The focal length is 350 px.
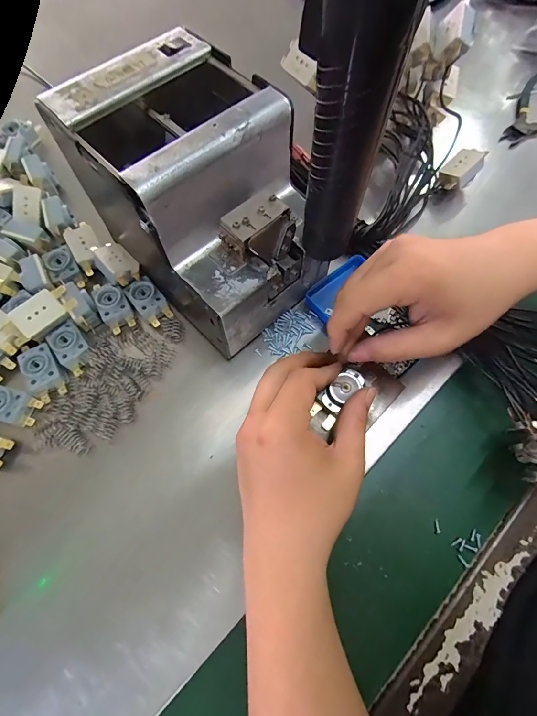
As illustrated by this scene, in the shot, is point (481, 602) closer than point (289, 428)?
No

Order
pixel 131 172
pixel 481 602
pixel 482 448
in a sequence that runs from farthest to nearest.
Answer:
pixel 482 448
pixel 481 602
pixel 131 172

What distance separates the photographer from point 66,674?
9.04 inches

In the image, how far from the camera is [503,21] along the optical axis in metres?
0.55

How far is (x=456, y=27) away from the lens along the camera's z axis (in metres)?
0.32

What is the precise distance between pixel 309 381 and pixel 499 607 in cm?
22.2

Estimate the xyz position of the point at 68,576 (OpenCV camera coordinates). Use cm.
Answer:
(-14.2, 15.5, 25.0)

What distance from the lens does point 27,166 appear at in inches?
14.52

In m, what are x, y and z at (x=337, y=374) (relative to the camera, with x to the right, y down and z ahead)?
(0.050, 0.012, 0.258)

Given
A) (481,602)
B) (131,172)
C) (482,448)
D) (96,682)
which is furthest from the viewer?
(482,448)

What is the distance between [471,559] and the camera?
272mm

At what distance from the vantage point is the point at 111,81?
23.6 cm

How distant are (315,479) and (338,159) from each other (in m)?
0.18

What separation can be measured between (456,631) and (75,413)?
333mm

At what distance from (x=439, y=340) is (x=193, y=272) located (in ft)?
0.57

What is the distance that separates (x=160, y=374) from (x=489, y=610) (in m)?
0.31

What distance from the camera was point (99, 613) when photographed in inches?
9.53

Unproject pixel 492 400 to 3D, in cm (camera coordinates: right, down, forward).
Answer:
(20.1, 3.8, 31.8)

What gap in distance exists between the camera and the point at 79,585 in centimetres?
24.7

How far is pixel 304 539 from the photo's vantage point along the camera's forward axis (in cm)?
20.4

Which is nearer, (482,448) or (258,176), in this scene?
(258,176)

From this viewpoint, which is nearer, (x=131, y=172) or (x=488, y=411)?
(x=131, y=172)

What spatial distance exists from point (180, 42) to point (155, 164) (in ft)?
0.40
